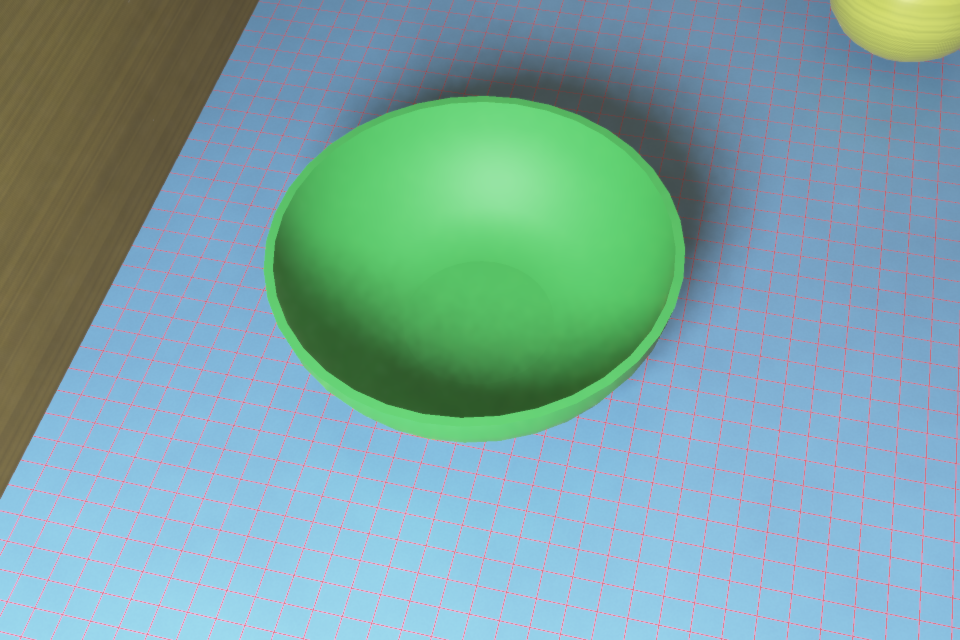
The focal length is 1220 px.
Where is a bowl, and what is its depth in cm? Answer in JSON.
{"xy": [474, 267], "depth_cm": 44.5}
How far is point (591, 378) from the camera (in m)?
0.403
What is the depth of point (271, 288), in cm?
38.9
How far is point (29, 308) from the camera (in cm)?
39.9
